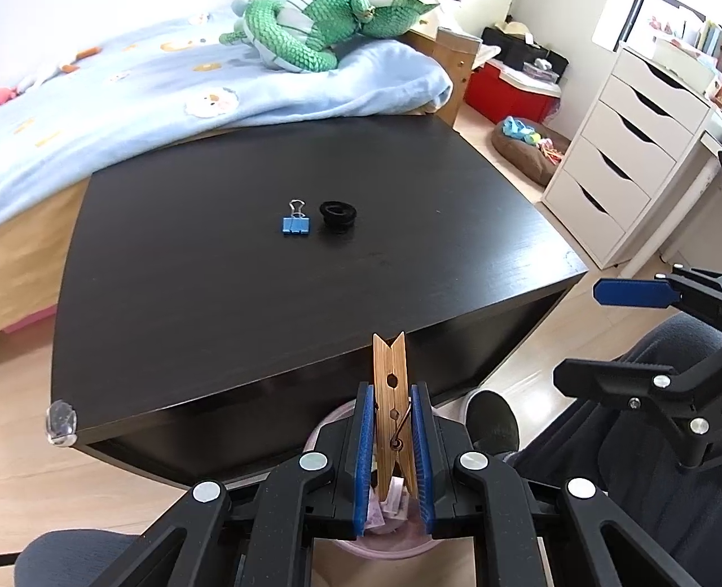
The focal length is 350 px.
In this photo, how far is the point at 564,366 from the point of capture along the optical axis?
4.89 inches

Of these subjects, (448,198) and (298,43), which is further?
(298,43)

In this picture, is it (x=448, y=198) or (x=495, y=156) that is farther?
(x=495, y=156)

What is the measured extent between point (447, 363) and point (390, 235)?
0.715 feet

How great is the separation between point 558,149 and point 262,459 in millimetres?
1576

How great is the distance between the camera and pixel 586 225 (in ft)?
3.213

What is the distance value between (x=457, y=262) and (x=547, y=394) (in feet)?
1.755

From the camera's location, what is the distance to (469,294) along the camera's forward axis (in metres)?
0.315

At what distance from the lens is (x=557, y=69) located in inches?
49.87

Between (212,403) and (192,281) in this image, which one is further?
(192,281)

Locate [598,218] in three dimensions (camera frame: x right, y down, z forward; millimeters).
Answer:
(770, -257, 927)

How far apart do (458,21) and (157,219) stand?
5.573 feet

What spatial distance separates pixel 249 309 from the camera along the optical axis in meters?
0.280

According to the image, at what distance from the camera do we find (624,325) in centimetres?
83.6

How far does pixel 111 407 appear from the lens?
211mm

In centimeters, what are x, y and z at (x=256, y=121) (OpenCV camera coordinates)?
(-16.2, -26.1, 46.7)

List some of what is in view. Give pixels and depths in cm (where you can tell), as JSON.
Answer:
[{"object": "green plush toy", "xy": [309, 35], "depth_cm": 49.6}, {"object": "pink trash bin", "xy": [395, 543]}, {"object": "blue binder clip", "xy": [294, 222], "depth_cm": 33.6}, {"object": "black table", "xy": [219, 311], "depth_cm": 27.5}, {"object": "blue blanket", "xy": [135, 97], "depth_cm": 49.1}, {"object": "wooden clothespin", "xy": [392, 407], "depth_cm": 11.5}]

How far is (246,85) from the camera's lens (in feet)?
1.532
